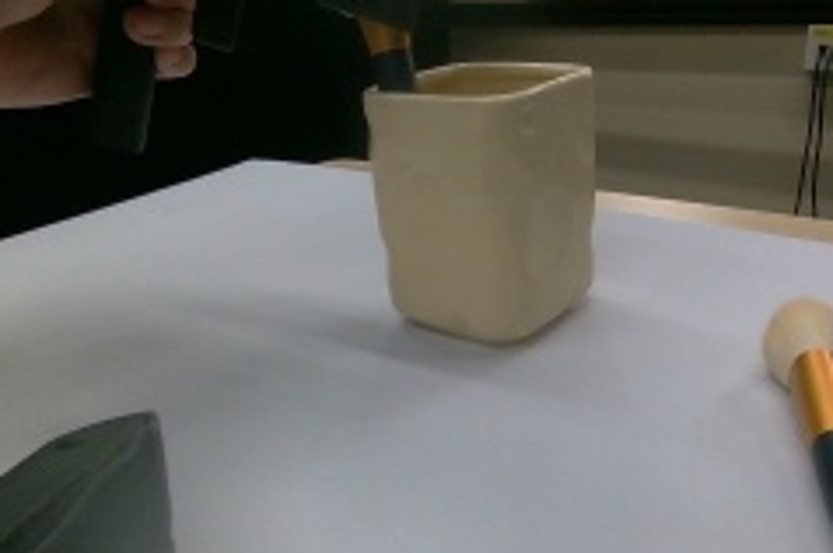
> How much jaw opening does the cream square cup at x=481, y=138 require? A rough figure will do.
Something like 10cm.
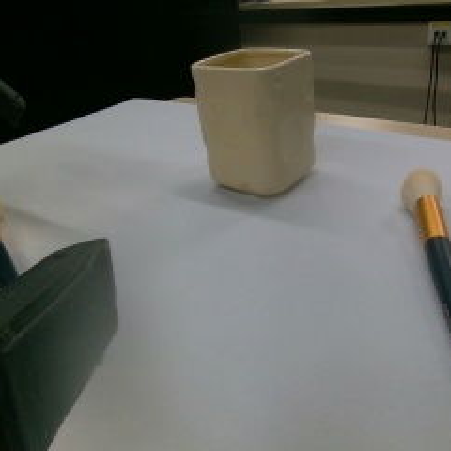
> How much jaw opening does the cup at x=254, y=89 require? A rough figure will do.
Something like 10cm.
